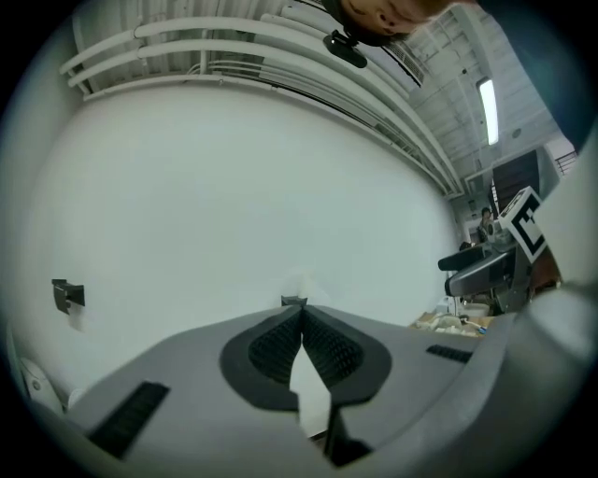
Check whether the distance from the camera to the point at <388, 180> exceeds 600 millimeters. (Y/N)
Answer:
Y.
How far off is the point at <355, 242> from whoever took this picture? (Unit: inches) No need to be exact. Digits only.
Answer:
31
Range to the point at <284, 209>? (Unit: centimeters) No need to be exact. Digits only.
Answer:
65
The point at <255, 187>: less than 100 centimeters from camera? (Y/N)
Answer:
Y.
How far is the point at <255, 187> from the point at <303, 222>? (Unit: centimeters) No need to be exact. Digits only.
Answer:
28
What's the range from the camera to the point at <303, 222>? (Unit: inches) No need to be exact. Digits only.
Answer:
27
